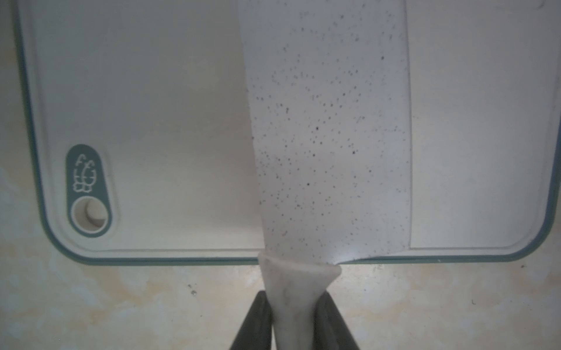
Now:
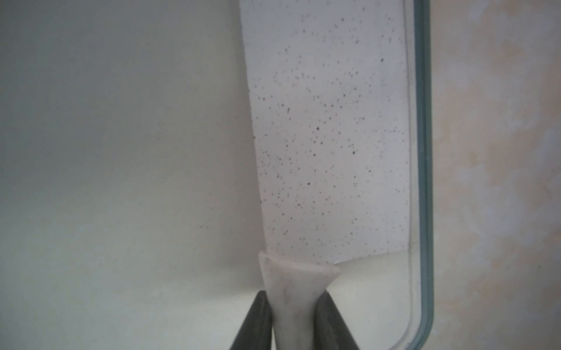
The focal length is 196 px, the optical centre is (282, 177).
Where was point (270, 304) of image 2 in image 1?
on the gripper
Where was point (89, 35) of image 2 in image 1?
out of view
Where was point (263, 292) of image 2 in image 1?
on the gripper
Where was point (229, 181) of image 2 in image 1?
[437, 91]
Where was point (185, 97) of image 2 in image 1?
[427, 31]
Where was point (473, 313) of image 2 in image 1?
out of view
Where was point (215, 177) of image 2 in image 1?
[430, 86]
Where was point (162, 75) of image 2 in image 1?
[418, 15]
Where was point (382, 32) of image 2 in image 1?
moved
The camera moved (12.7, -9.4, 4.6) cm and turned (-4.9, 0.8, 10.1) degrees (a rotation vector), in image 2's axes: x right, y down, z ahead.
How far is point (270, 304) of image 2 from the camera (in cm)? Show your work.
Match in image 1: it moves with the camera, so can't triangulate
Depth ≈ 8.4 cm
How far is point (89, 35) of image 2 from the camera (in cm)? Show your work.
Match in image 1: out of view, so can't triangulate
Depth ≈ 8.0 cm
